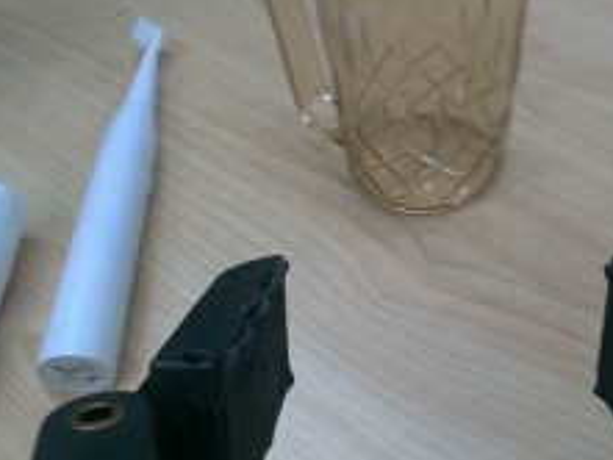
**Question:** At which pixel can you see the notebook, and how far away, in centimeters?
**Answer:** I don't see a notebook.

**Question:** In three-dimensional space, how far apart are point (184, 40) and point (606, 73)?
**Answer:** 24.4 centimeters

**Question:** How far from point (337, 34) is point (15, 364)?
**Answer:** 16.9 centimeters

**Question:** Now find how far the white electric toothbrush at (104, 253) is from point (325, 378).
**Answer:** 9.8 centimeters

